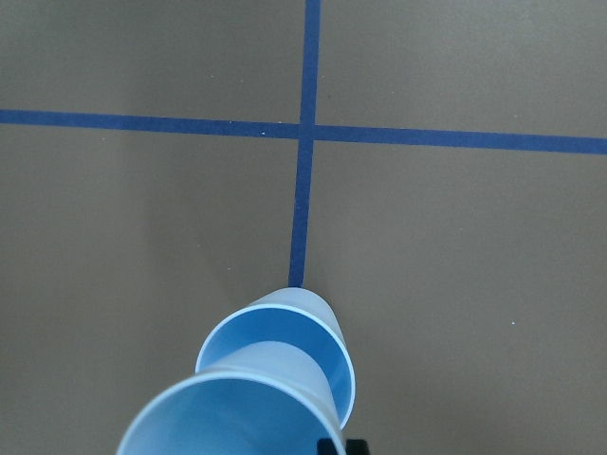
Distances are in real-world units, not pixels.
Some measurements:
(1) how far is it the spot at pixel x=17, y=178 to the spot at pixel x=58, y=359
Solution: They're about 13.2 centimeters apart.
(2) Find the real distance, not the image one, between the spot at pixel x=70, y=138 and the spot at pixel x=435, y=148.
Solution: About 24.8 centimeters.
(3) please estimate depth for the spot at pixel x=587, y=378
Solution: Close to 27.3 centimeters.
(4) What's the range from the camera to the spot at pixel x=161, y=22?
Solution: Roughly 29.6 centimeters from the viewpoint.
(5) How long would a straight line from the spot at pixel x=587, y=378 to the spot at pixel x=161, y=22 be?
Solution: I'd say 36.1 centimeters.
(6) How far from the camera would you say the spot at pixel x=17, y=178 is?
Solution: Close to 31.0 centimeters.
(7) What's the distance to the spot at pixel x=413, y=211 from the camera position?
Solution: Maybe 28.1 centimeters.
(8) camera to the spot at pixel x=435, y=148 distance pls
Solution: 27.9 centimeters, roughly.
